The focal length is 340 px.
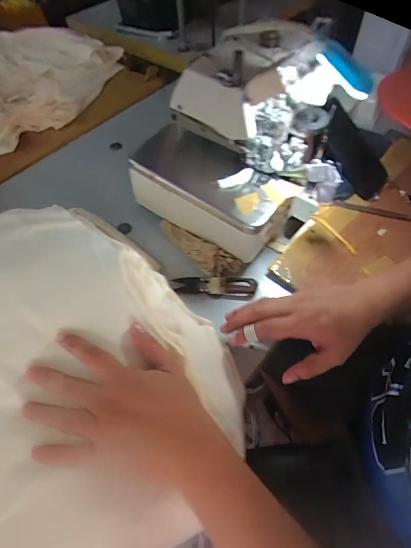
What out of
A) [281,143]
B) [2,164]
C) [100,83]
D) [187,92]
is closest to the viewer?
[187,92]

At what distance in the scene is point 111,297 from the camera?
1.198 ft

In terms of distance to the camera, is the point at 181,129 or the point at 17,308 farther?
the point at 181,129

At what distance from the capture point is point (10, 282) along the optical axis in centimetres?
36.7

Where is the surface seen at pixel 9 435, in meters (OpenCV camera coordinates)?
(-0.174, 0.144, 0.299)

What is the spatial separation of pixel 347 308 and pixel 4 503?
36.0 centimetres

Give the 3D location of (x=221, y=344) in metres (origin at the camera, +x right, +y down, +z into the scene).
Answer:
(0.019, 0.084, 0.402)

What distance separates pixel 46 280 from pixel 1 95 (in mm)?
585

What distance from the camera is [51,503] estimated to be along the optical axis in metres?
0.273

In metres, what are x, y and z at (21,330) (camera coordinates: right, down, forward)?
(-0.189, 0.058, 0.345)

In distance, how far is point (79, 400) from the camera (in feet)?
1.008

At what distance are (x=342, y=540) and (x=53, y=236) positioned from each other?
20.72 inches

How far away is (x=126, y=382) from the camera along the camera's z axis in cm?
30.8

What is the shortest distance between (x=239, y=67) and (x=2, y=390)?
0.407 meters

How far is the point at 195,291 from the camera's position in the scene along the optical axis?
1.510ft

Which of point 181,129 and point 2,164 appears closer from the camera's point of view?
point 181,129

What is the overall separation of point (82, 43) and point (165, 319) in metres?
0.802

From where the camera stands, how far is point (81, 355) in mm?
329

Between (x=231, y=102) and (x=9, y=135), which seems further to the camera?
(x=9, y=135)

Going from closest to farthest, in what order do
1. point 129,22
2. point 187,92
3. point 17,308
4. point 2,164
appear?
1. point 17,308
2. point 187,92
3. point 2,164
4. point 129,22

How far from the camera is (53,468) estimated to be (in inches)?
11.20

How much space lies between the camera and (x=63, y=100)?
701 mm

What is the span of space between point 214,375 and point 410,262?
281 millimetres
